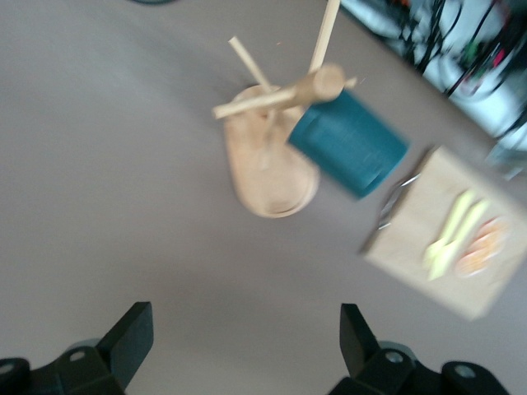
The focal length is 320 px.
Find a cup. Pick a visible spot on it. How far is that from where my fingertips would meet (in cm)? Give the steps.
Where the fingertips would meet: at (246, 321), depth ≈ 16.4 cm
Cup: at (350, 142), depth ≈ 27.8 cm
Forward = object depth - fingertip depth = 27.8 - 16.4 = 11.4 cm
Right of the fingertips ≈ 8.4 cm
Down from the fingertips ≈ -11.3 cm
Total distance = sqrt(forward^2 + right^2 + down^2) = sqrt(11.4^2 + 8.4^2 + (-11.3)^2) = 18.1 cm
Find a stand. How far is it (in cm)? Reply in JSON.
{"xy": [272, 156], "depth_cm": 52.3}
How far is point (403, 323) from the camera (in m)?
0.670
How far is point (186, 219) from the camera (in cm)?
52.6
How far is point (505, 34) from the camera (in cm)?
55.1
